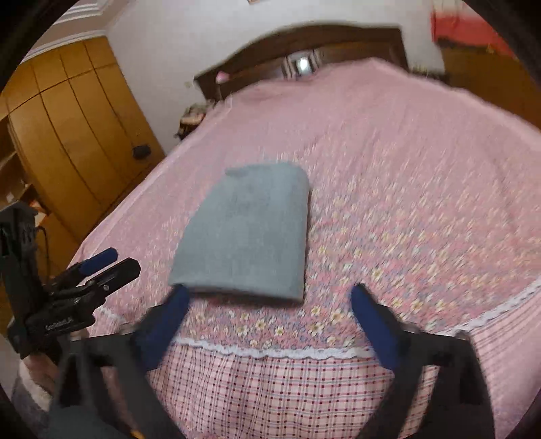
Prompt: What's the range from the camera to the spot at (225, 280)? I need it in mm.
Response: Close to 183 millimetres.

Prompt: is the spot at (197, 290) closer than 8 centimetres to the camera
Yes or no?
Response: No.

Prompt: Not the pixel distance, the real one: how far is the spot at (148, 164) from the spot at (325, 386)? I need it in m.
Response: The distance is about 3.112 metres.

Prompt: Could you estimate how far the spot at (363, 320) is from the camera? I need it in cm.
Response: Estimated at 9.4 centimetres.

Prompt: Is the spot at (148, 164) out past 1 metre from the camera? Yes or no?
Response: Yes.

